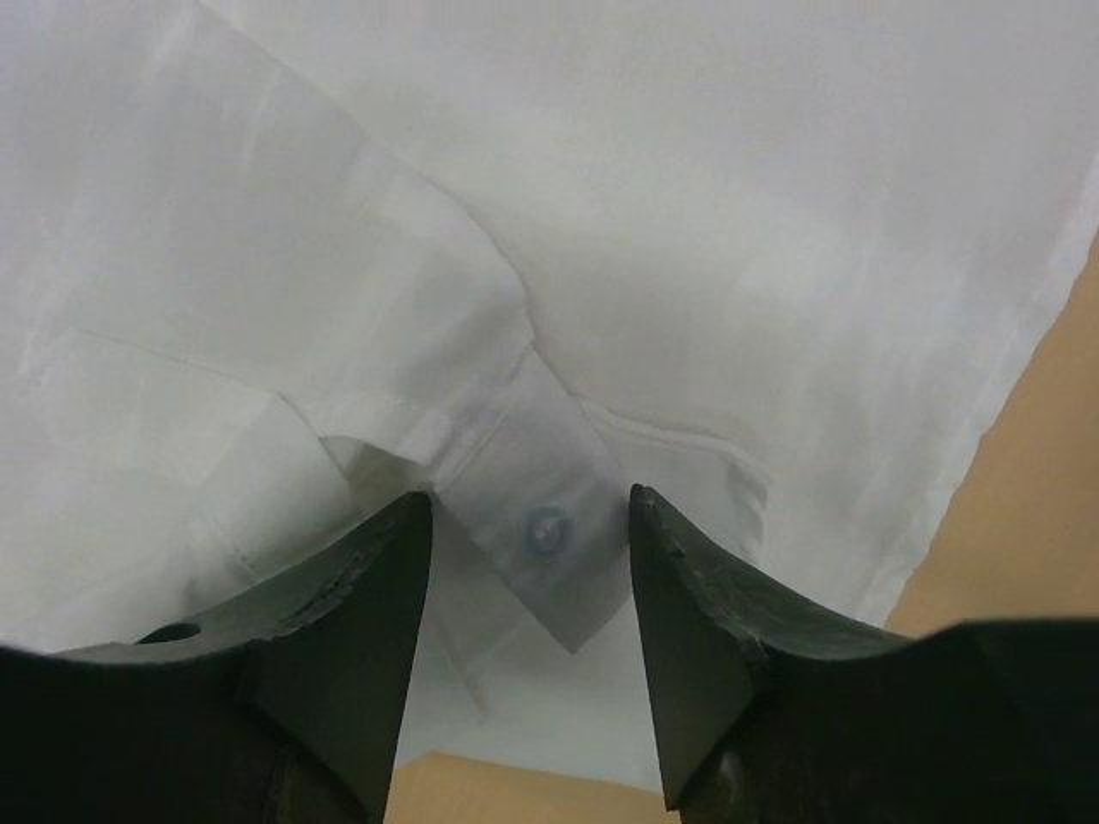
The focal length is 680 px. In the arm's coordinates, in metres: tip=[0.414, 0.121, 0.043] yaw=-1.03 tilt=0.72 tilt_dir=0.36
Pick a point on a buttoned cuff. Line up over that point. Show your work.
Buttoned cuff: at (500, 472)
Where the gripper would land: (525, 495)
Error right in the picture ~ -0.006 m
Error up in the picture ~ 0.006 m
Picture right, in the arm's axes = (cos(yaw), sin(yaw)) = (cos(-1.03), sin(-1.03)) = (0.515, -0.857)
Picture up, in the arm's axes = (-sin(yaw), cos(yaw)) = (0.857, 0.515)
Move = error right * picture right + error up * picture up = -0.006 * (0.515, -0.857) + 0.006 * (0.857, 0.515) = (0.002, 0.008) m
Target = tip + move = (0.414, 0.121) + (0.002, 0.008) = (0.416, 0.129) m
Length of the move = sqrt(0.002**2 + 0.008**2) = 0.008 m
Already lined up (within 0.02 m)? 0.008 < 0.02, so yes
